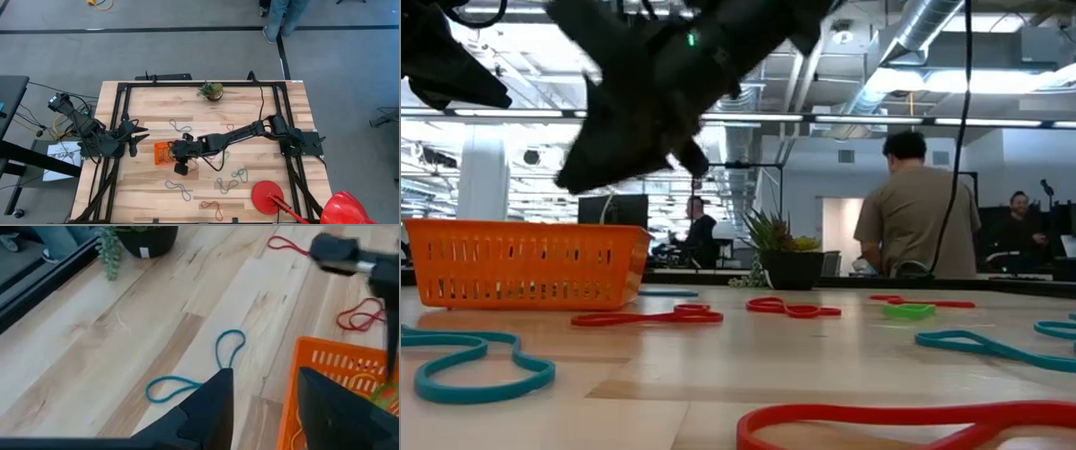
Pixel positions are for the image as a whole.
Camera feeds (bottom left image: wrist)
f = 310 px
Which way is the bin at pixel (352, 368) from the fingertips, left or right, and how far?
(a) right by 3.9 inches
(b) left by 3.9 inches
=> a
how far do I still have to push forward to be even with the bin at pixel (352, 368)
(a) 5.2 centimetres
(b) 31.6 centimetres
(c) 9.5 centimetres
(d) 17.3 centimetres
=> d
